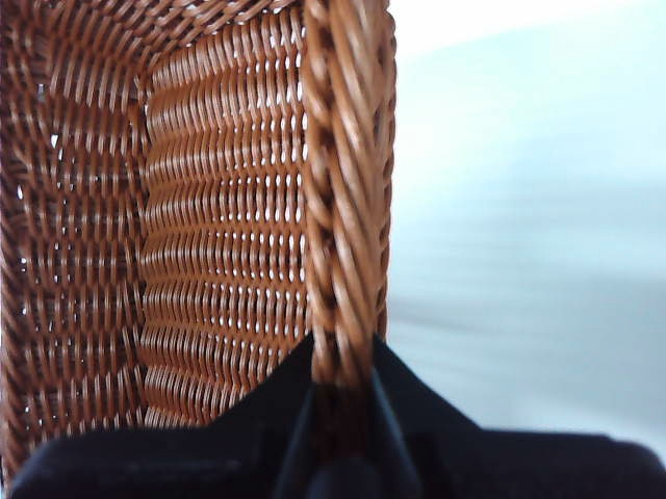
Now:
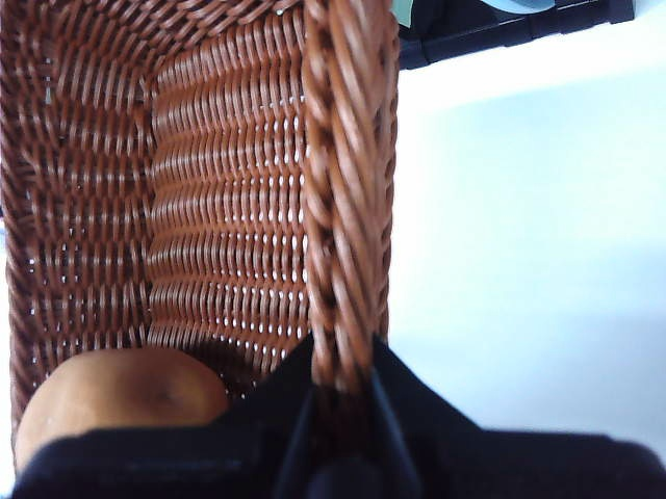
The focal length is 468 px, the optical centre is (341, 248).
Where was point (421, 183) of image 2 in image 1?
[429, 59]
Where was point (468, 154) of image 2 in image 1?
[485, 20]
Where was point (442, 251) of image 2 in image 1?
[452, 136]
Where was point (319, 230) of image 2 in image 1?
moved
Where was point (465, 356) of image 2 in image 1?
[477, 251]
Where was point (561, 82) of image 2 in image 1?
out of view
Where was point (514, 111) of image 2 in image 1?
out of view
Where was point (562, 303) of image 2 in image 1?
[594, 185]
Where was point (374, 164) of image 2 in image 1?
moved
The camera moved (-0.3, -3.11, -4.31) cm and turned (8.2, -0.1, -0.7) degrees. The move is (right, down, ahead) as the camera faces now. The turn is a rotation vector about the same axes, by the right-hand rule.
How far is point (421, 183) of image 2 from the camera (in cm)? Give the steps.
Match in image 1: (429, 59)
Lens distortion: small
With the camera's turn undone = (429, 59) rotated by (-8.2, 0.1, 0.7) degrees = (428, 134)
Disparity in y = 134 − 183 = -49 px
Pixels from centre = 134 − 248 = -114 px
Depth = (focal length × move down − pixels from centre × move ahead) / disparity = (468 × (-3.11) − (-114) × (-4.31)) / (-49) = (-1455.48 − 491.34) / (-49) = -1946.82 / (-49) = 39.7 cm
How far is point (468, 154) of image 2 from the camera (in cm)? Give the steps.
Match in image 1: (485, 20)
Lens distortion: small
With the camera's turn undone = (485, 20) rotated by (-8.2, 0.1, 0.7) degrees = (480, 100)
Disparity in y = 100 − 154 = -54 px
Pixels from centre = 100 − 248 = -148 px
Depth = (focal length × move down − pixels from centre × move ahead) / disparity = (468 × (-3.11) − (-148) × (-4.31)) / (-54) = (-1455.48 − 637.88) / (-54) = -2093.36 / (-54) = 38.8 cm
